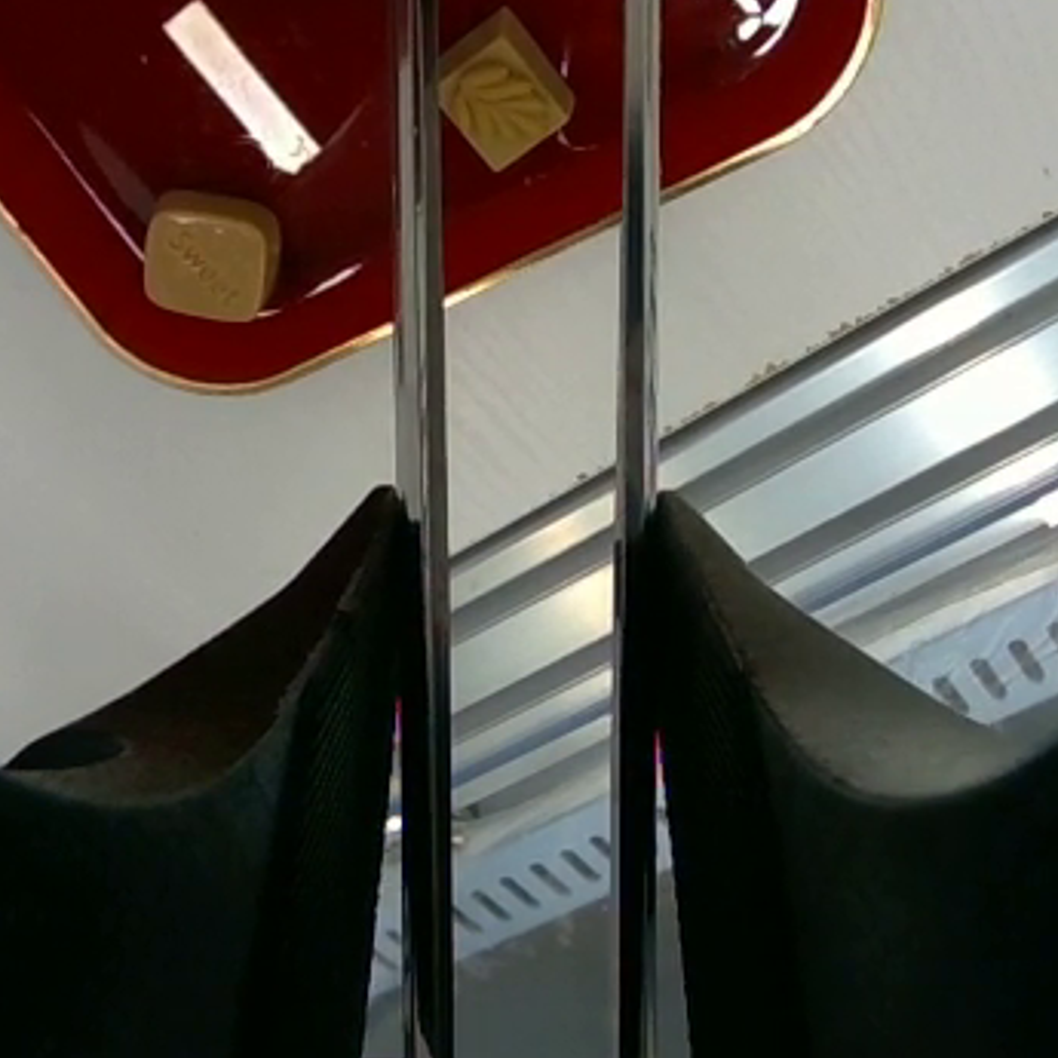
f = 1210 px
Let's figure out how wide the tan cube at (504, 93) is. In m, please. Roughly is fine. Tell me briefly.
Side to side, the width of the tan cube at (504, 93) is about 0.02 metres.
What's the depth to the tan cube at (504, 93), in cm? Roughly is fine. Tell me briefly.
The depth of the tan cube at (504, 93) is 22 centimetres.
